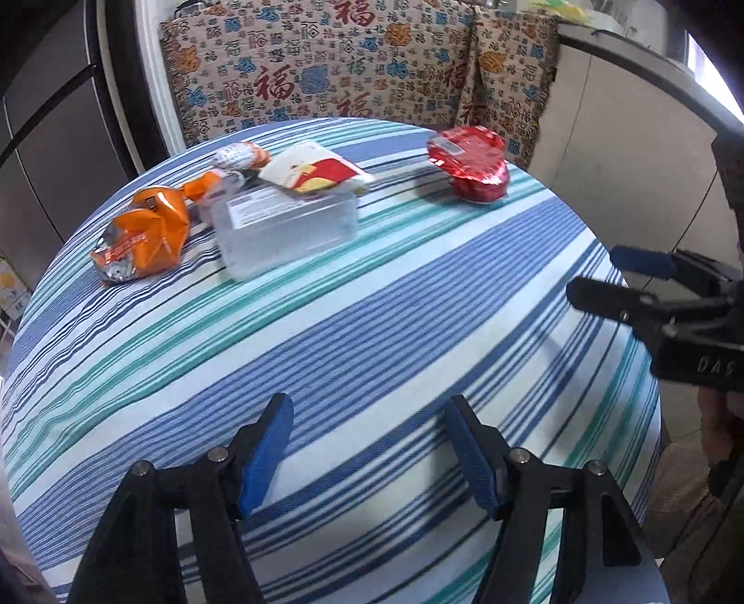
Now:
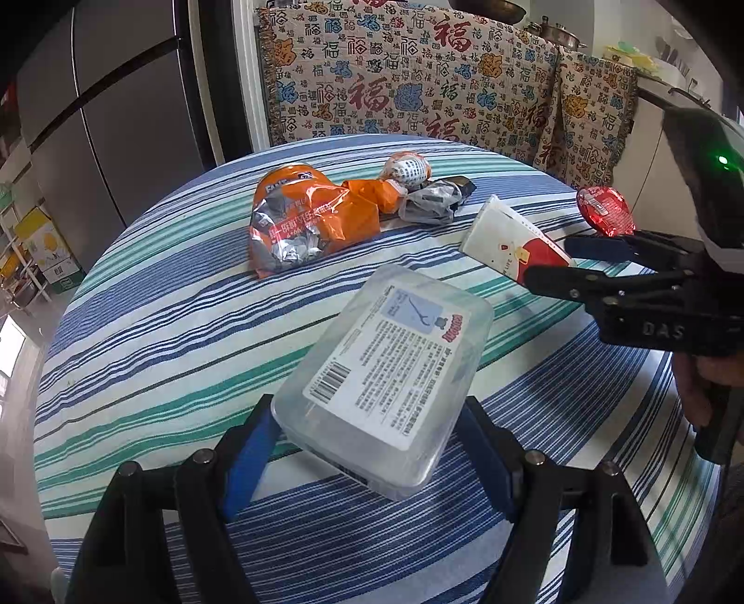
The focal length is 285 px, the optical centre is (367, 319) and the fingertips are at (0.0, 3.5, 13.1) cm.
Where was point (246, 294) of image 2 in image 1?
[106, 303]
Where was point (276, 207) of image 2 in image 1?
[113, 233]
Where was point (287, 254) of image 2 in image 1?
[114, 274]
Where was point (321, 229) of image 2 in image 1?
[134, 255]
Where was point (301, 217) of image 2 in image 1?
[125, 243]
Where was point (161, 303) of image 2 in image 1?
[63, 322]
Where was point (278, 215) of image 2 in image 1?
[113, 240]
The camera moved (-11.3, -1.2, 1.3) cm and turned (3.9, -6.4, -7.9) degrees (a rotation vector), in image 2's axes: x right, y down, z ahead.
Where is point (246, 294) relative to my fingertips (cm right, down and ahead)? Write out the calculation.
In image 1: (106, 303)
Lens distortion: too large to triangulate
Estimated depth ≈ 16.7 cm
Right of the camera ≈ -7.6 cm
Down from the camera ≈ -1.6 cm
From the fingertips = (right, down, depth) - fingertips = (-7.6, -1.6, 16.7) - (0.0, 3.5, 13.1) = (-7.6, -5.1, 3.6) cm
Between the fingers? no
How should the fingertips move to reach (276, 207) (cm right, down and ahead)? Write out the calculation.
In image 1: (113, 233)
Lens distortion: too large to triangulate
Estimated depth ≈ 15.5 cm
Right of the camera ≈ -5.4 cm
Down from the camera ≈ -6.7 cm
From the fingertips = (right, down, depth) - fingertips = (-5.4, -6.7, 15.5) - (0.0, 3.5, 13.1) = (-5.4, -10.2, 2.4) cm
Between the fingers? no
